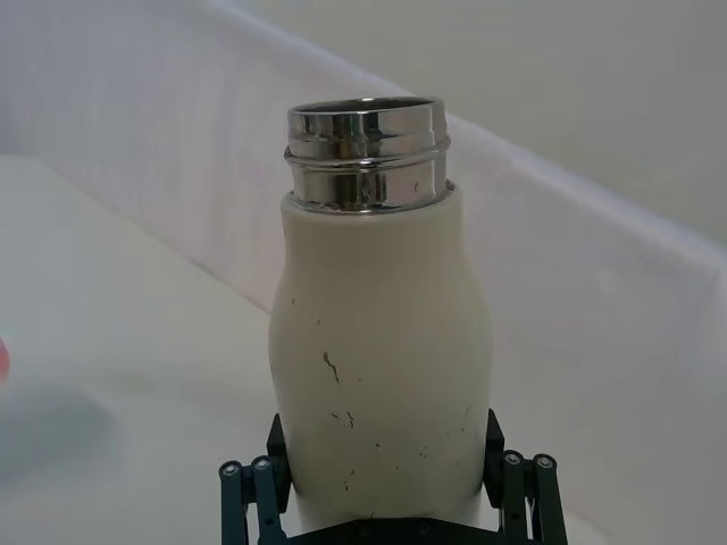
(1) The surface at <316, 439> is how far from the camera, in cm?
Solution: The camera is 12.6 cm from the surface at <316, 439>.
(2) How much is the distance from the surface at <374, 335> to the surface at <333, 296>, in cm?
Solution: 1.4 cm
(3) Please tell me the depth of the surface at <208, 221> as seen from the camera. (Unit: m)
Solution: It's about 0.553 m away.
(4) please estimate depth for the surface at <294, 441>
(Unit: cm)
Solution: About 13.4 cm.
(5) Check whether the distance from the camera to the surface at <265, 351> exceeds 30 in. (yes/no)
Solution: no
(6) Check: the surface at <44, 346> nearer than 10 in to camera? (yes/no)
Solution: no
